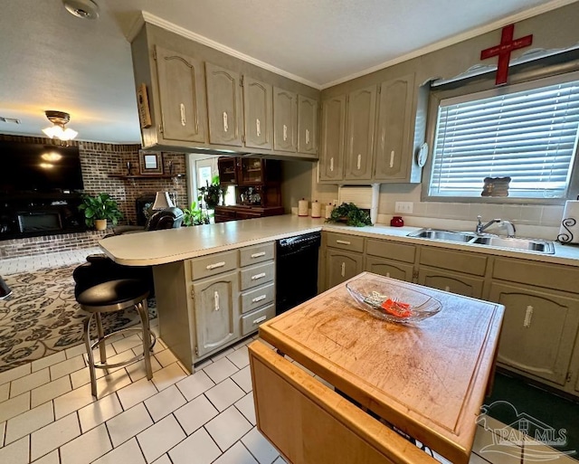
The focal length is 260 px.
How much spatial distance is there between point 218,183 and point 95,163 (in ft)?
11.6

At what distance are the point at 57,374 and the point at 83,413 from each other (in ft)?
1.84

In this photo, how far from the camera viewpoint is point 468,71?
206cm

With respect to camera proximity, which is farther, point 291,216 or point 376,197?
point 291,216

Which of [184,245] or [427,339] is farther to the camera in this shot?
[184,245]

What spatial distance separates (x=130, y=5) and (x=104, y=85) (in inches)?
62.8

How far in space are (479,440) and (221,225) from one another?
8.16 ft

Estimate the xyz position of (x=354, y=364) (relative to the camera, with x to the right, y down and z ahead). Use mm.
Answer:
(193, 395, 769)

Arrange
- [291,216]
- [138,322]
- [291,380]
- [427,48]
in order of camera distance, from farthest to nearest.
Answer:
[291,216]
[138,322]
[427,48]
[291,380]

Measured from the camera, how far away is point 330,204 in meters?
3.17

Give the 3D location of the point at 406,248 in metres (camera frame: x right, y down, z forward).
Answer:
(0.97, 0.14, 2.14)

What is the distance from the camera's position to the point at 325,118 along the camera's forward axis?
2.98 meters

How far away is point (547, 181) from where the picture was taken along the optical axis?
202cm

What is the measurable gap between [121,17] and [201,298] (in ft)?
6.46

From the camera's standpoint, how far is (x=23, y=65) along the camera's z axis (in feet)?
7.51

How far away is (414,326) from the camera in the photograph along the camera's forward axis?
3.17 ft

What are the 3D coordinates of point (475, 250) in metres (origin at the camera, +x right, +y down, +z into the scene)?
(1.31, 0.13, 1.82)

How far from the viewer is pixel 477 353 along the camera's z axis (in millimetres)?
803

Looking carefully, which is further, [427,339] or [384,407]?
[427,339]

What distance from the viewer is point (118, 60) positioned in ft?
7.44

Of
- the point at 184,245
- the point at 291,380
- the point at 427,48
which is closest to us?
the point at 291,380

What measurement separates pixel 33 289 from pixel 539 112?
569 cm

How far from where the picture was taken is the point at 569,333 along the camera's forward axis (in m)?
1.57
